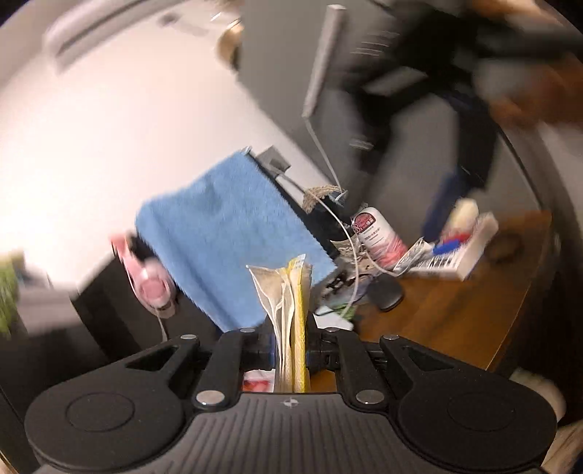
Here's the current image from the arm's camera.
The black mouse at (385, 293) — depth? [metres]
0.442 metres
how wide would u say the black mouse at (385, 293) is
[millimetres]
58 millimetres
